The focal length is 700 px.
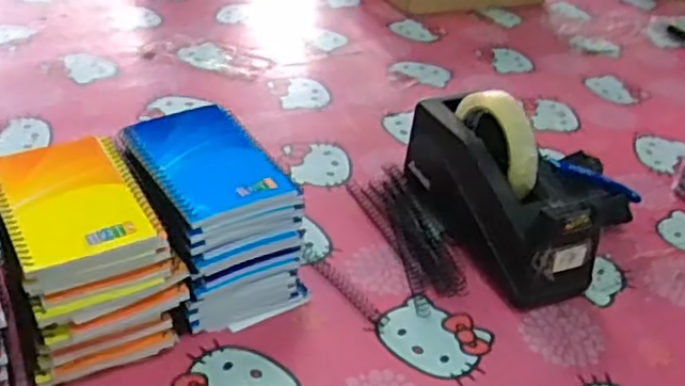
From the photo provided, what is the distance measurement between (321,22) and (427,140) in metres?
0.420

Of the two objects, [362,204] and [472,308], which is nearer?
[472,308]

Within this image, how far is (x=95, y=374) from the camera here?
0.481 metres

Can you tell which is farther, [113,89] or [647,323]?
[113,89]

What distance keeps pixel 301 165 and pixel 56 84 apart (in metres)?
0.314

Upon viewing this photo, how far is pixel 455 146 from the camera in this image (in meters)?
0.618

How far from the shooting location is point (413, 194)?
26.33 inches

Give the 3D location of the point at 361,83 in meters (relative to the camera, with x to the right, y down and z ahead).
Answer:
(0.023, -0.136, 0.867)

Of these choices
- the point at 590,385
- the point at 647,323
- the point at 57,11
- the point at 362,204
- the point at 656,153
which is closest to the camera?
the point at 590,385

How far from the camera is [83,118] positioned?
0.745 m

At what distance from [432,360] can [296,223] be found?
0.478ft

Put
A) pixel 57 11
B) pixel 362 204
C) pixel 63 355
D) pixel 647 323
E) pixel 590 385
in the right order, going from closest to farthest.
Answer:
1. pixel 63 355
2. pixel 590 385
3. pixel 647 323
4. pixel 362 204
5. pixel 57 11

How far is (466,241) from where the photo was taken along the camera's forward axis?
2.011ft

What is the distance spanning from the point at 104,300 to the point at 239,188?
0.118 metres

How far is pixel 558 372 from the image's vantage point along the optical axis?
524 millimetres

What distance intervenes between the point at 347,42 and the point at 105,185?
54.4cm

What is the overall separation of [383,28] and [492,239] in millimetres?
515

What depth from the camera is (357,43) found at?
3.147 feet

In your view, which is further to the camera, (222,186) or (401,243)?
(401,243)

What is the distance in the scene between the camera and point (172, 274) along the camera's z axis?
18.57 inches

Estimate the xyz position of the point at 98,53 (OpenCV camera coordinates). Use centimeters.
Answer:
(-30.8, -17.6, 88.0)

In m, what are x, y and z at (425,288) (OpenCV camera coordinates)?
(0.068, 0.079, 0.575)

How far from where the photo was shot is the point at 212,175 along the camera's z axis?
508mm
